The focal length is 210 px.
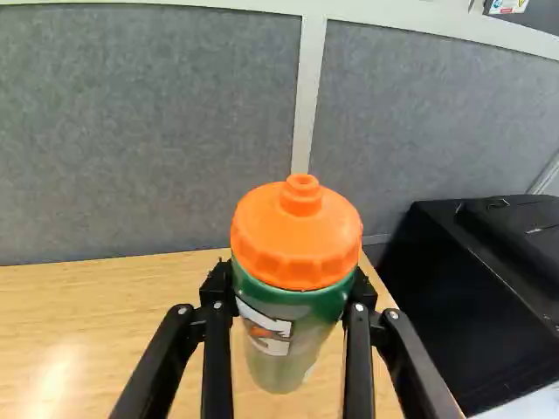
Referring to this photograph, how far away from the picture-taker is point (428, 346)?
1.883 feet

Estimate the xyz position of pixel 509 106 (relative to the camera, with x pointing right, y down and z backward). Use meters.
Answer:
(0.547, -0.272, -0.486)

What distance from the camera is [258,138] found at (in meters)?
0.425

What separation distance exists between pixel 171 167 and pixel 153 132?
0.071 meters

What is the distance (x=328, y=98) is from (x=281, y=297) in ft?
1.377

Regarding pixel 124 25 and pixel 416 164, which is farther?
pixel 416 164

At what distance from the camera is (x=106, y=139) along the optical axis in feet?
1.221

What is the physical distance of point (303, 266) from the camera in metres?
0.085

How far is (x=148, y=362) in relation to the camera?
91mm

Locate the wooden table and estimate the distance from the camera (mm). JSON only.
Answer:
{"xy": [105, 327], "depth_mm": 377}

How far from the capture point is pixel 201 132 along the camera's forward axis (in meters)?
0.397

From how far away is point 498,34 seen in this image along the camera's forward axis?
15.10 inches

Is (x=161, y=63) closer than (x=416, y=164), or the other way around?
(x=161, y=63)

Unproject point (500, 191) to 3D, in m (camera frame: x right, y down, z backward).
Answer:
(0.709, -0.088, -0.668)

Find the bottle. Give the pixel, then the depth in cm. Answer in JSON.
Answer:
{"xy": [300, 232], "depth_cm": 8.9}

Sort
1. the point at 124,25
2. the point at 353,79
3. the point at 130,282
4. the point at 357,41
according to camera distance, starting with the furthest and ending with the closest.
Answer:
1. the point at 130,282
2. the point at 353,79
3. the point at 357,41
4. the point at 124,25

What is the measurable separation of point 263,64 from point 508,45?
50.8 cm

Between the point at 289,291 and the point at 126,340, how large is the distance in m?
0.436

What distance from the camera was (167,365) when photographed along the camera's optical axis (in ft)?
0.305
